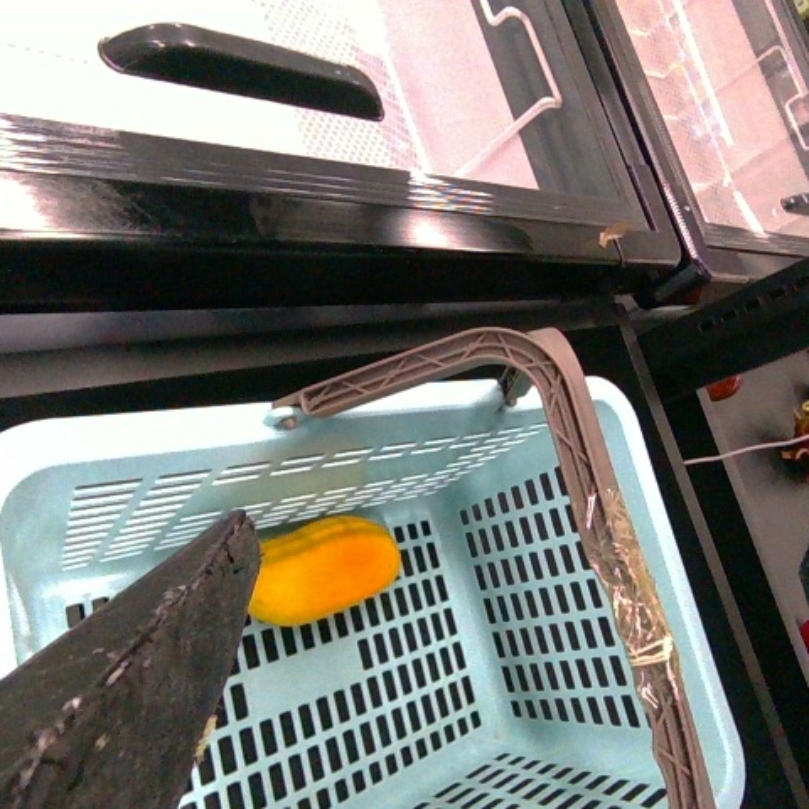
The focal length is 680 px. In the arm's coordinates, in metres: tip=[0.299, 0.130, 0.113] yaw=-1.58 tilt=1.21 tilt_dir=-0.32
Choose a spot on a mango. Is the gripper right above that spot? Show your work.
Mango: at (322, 570)
Spot straight below the gripper: (105, 707)
Error right in the image ~ 0.135 m
Error up in the image ~ 0.111 m
Image right, in the arm's axes = (cos(yaw), sin(yaw)) = (cos(-1.58), sin(-1.58)) = (-0.009, -1.000)
Image up, in the arm's axes = (-sin(yaw), cos(yaw)) = (1.000, -0.009)
Move = error right * image right + error up * image up = 0.135 * (-0.009, -1.000) + 0.111 * (1.000, -0.009) = (0.110, -0.136) m
Target = tip + move = (0.299, 0.130) + (0.110, -0.136) = (0.409, -0.006) m
Length of the move = sqrt(0.110**2 + (-0.136)**2) = 0.175 m
Lined up (within 0.02 m)? 0.175 >= 0.02, so no
